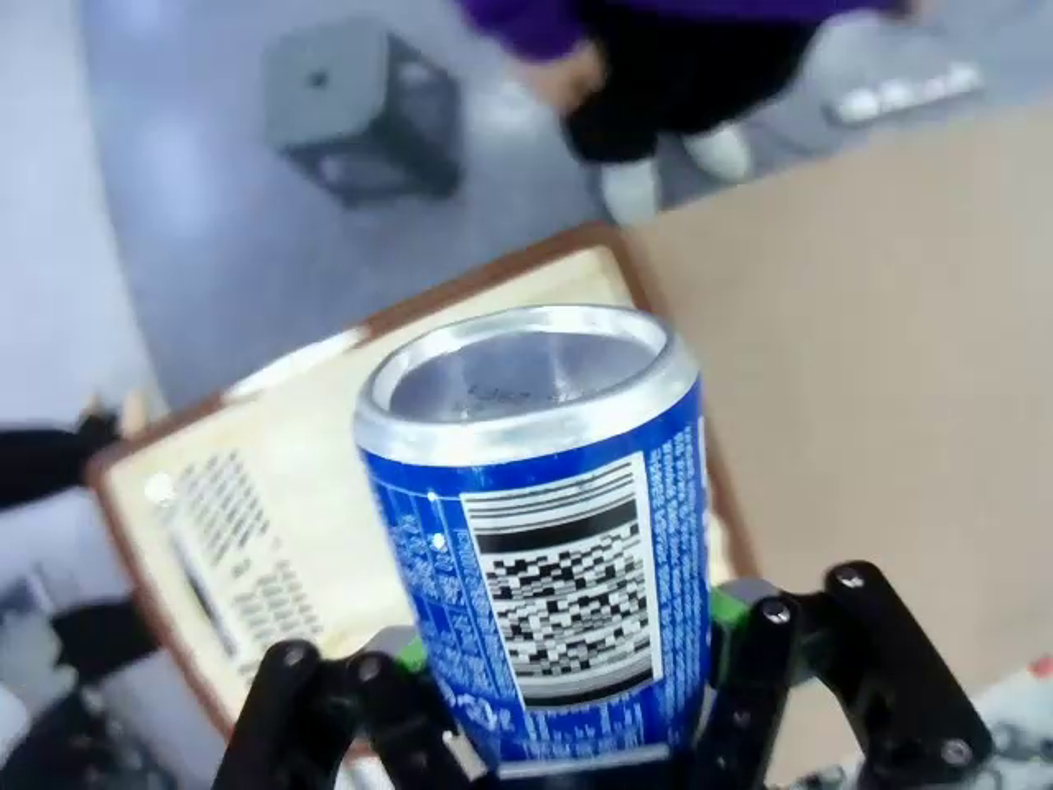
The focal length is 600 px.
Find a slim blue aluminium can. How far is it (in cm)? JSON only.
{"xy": [528, 436], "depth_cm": 7.5}
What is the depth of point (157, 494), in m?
0.382
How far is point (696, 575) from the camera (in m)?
0.094
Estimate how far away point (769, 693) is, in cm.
8.1
